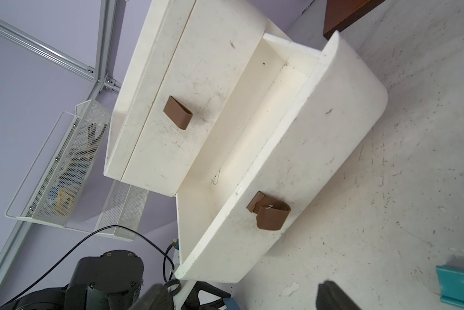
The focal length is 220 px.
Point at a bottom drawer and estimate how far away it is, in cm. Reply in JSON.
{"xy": [307, 101], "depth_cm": 16.0}
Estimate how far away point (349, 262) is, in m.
0.241
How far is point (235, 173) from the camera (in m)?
0.339
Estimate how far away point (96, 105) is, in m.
0.619
